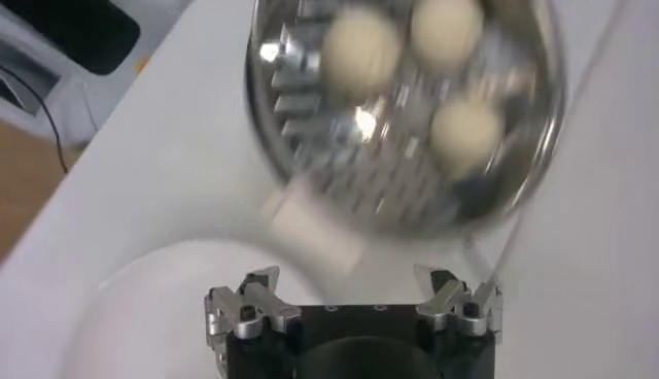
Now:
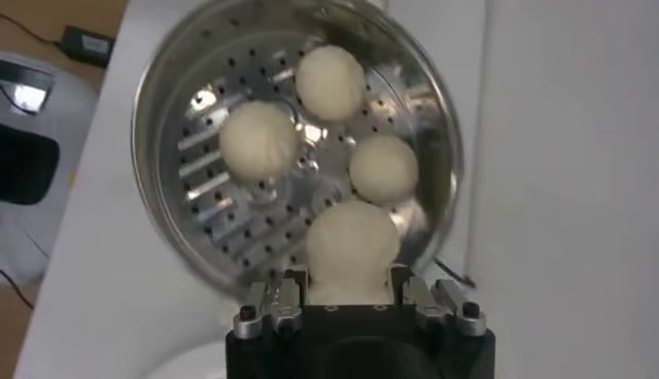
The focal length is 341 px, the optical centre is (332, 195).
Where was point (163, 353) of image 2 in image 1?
[183, 237]
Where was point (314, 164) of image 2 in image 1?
[402, 104]
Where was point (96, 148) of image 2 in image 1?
[190, 20]
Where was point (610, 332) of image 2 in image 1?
out of view
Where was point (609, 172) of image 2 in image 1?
out of view
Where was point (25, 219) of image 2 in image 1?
[88, 87]
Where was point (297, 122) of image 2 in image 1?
[401, 51]
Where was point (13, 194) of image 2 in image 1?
[87, 59]
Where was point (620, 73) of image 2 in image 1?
out of view
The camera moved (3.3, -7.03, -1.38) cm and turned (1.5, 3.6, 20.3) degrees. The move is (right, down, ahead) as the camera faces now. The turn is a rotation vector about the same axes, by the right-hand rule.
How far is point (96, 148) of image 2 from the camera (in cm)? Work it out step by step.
In image 1: (190, 20)
Lens distortion: small
Without the rotation = (190, 20) rotated by (-1.5, -3.6, -20.3) degrees = (114, 90)
Disparity in y = 90 - 148 = -58 px
Pixels from centre = 90 - 195 = -105 px
Depth = (focal length * move down - pixels from centre * move ahead) / disparity = (341 * (-7.03) - (-105) * (-1.38)) / (-58) = (-2397.23 - 144.9) / (-58) = -2542.13 / (-58) = 43.8 cm
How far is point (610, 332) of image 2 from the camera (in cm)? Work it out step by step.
In image 1: out of view, so can't triangulate
Depth ~ 37.5 cm
